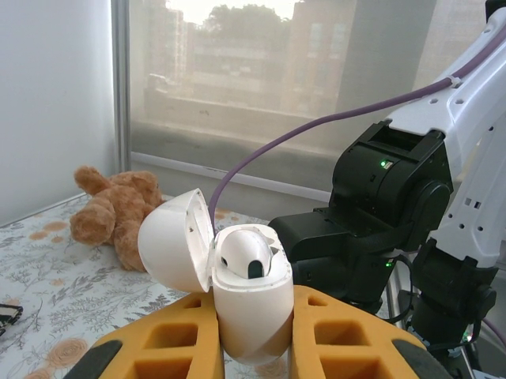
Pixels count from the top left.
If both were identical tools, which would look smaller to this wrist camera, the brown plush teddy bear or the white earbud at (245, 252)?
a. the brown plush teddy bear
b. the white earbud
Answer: a
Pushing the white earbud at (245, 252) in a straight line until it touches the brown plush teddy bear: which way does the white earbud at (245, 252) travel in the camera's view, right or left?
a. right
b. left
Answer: b
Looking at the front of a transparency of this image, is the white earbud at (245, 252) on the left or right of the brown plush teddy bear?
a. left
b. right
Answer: b
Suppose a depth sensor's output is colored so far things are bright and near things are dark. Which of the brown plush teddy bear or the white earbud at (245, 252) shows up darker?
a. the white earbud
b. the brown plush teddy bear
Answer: a
